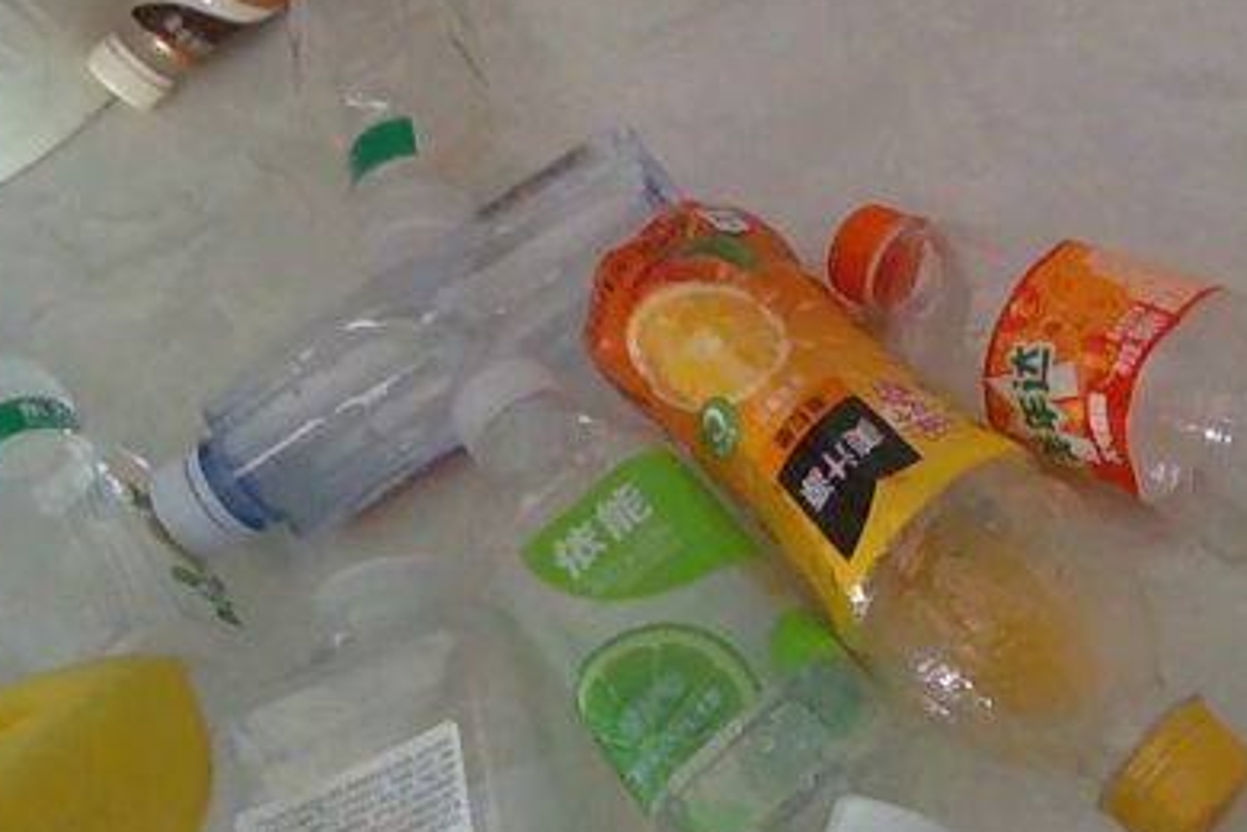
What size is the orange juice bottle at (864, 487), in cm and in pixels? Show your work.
Physical span ≈ 20.3 cm
Endpoints: (604, 262), (1233, 806)
Span in pixels = √((1233 - 604)² + (806 - 262)²) = 832 px
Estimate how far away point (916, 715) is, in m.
0.280
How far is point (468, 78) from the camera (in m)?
0.453
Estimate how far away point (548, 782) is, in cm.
29.0
